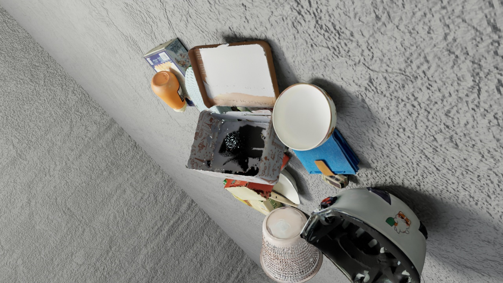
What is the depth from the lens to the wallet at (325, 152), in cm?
73.4
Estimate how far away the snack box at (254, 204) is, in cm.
135.6
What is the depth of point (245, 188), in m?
1.032
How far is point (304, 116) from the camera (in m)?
0.592
